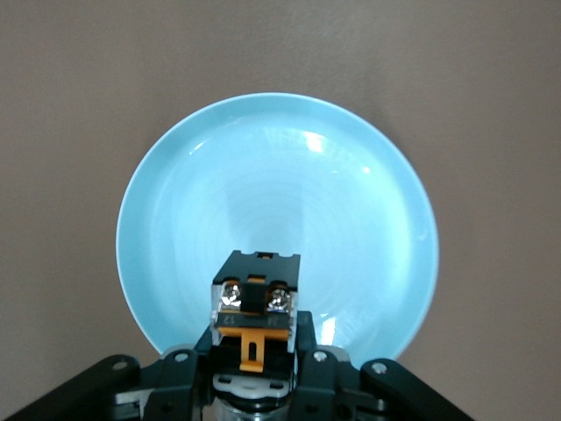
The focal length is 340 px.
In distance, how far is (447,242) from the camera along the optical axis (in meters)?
0.207

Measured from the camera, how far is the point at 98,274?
0.225 m

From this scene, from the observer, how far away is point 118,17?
0.199 metres

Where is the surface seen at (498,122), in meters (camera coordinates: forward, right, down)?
(0.194, 0.124, -0.053)

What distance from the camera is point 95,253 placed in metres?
0.223

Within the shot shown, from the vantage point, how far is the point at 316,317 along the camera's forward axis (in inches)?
8.43

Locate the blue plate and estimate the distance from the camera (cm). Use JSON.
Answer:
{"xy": [263, 175], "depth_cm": 20.4}

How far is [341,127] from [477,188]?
0.090 m

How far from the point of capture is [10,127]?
8.41 inches

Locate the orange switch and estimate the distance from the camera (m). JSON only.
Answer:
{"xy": [257, 307], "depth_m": 0.122}

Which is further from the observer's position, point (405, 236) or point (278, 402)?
point (405, 236)

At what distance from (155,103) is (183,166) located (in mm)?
43

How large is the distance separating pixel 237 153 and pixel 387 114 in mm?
91

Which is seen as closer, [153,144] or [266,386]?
[266,386]

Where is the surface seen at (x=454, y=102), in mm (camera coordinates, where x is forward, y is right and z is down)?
(194, 98, -64)

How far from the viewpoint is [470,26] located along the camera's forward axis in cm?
18.7

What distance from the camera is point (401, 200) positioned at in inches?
7.68

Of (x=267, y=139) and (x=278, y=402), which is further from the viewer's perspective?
(x=267, y=139)

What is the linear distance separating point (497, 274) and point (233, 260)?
167 millimetres
